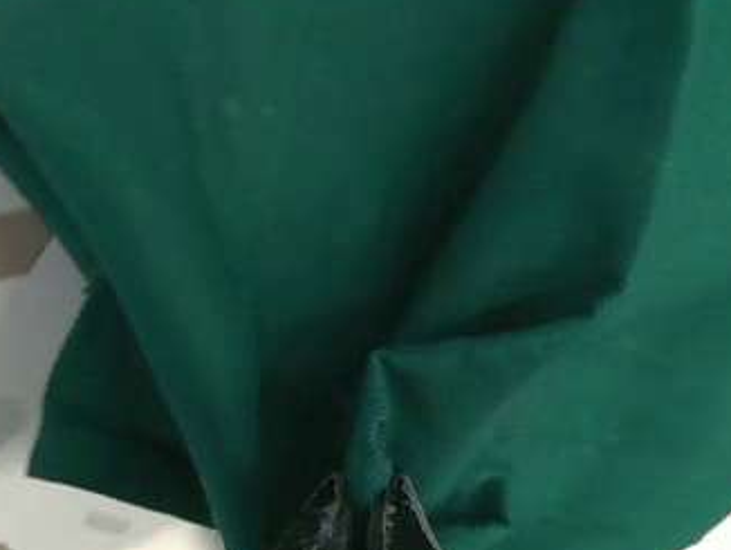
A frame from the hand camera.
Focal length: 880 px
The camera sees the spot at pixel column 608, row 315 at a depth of 6.5 in.
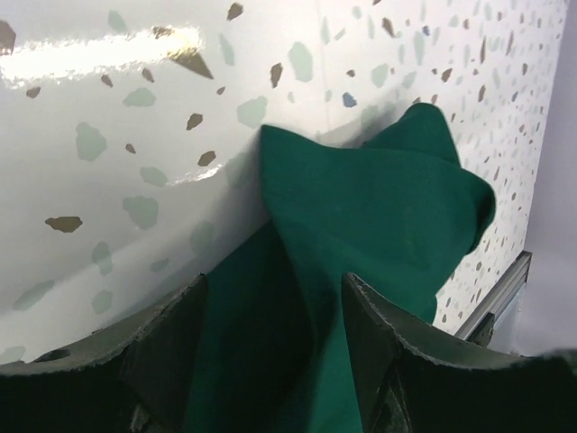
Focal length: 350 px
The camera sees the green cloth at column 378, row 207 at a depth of 8.5 in.
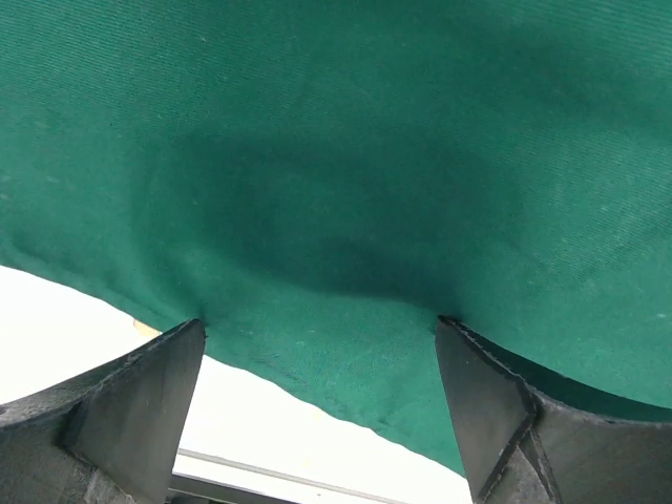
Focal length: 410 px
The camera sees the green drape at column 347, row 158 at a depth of 4.2 in.
